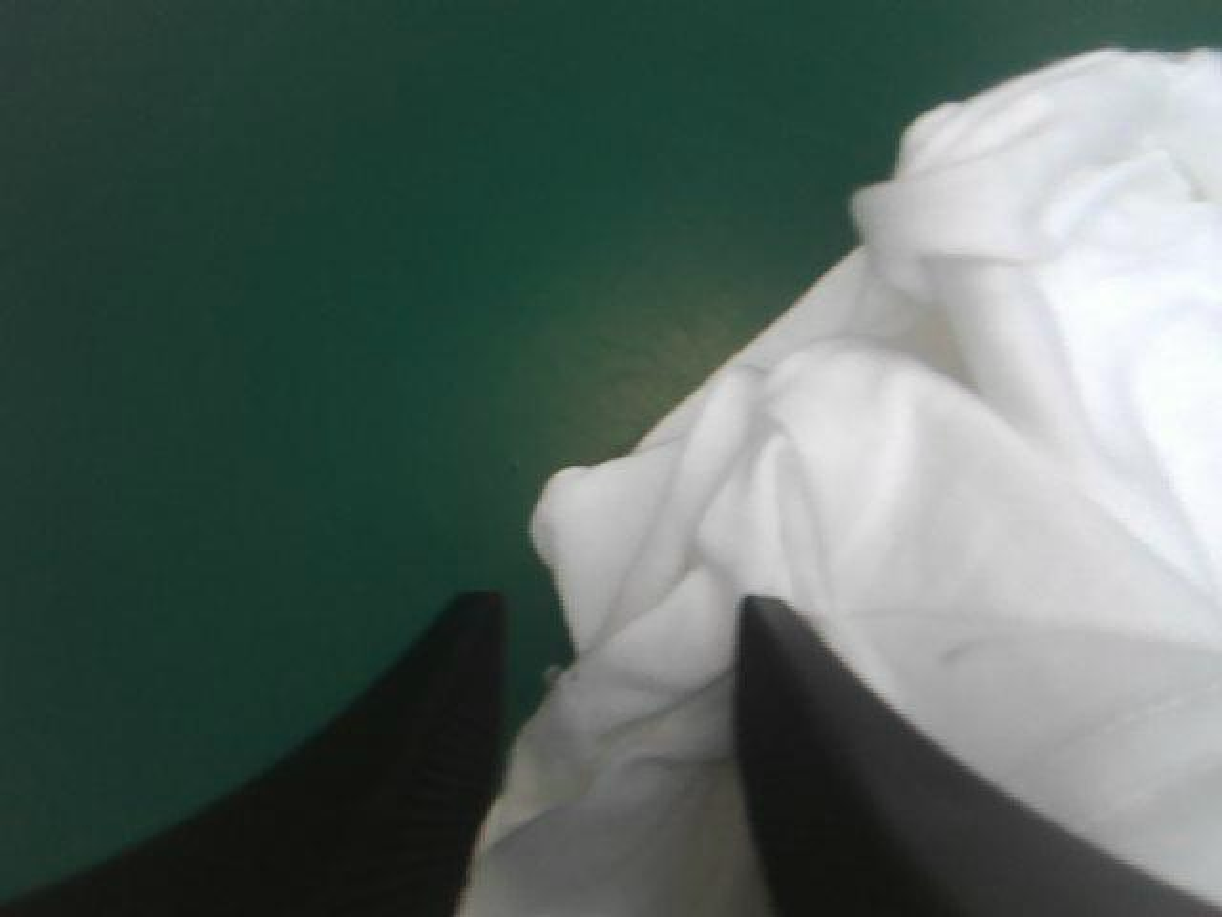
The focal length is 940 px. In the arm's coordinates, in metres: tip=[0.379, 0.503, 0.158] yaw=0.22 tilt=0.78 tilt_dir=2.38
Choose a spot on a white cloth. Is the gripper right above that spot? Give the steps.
White cloth: at (961, 457)
Where the gripper would land: (645, 663)
Error right in the picture ≈ 0.042 m
Error up in the picture ≈ 0.027 m
Picture right, in the arm's axes = (cos(yaw), sin(yaw)) = (cos(0.22), sin(0.22)) = (0.976, 0.218)
Picture up, in the arm's axes = (-sin(yaw), cos(yaw)) = (-0.218, 0.976)
Move = error right · picture right + error up · picture up = 0.042 · (0.976, 0.218) + 0.027 · (-0.218, 0.976) = (0.035, 0.036) m
New position = tip + move = (0.379, 0.503) + (0.035, 0.036) = (0.414, 0.539) m
Distance to move = √(0.035² + 0.036²) = 0.050 m
Lined up (within 0.02 m)? 0.050 ≥ 0.02, so no
